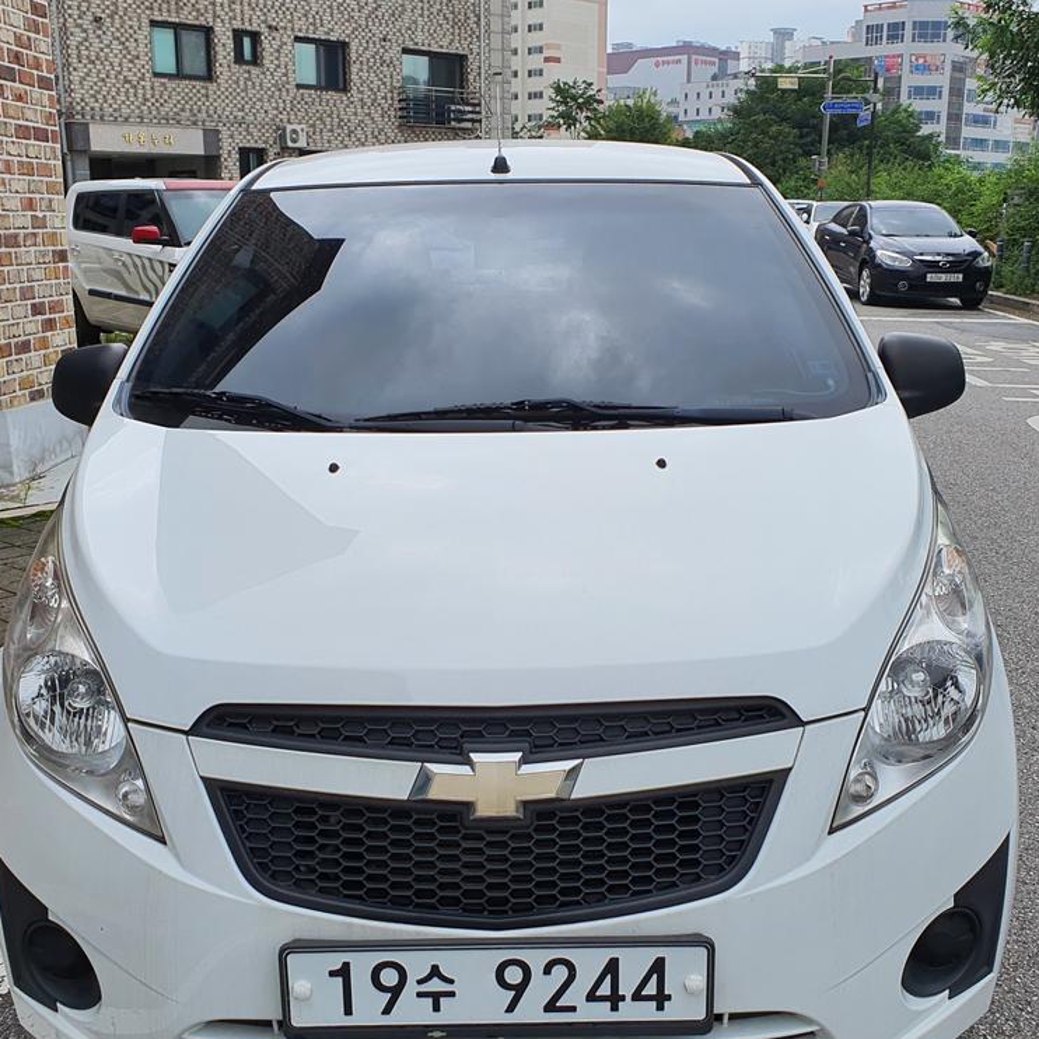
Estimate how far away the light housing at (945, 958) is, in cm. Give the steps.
Edge pixels: (949, 909), (950, 995)
Physical size ≈ 11.8 cm
Size in pixels = sqrt((950 - 949)^2 + (995 - 909)^2) = 86 px
Focal length ≈ 1340 px
Depth = focal length * physical size / size in pixels = 1340 * 11.8 / 86 = 183.9 cm
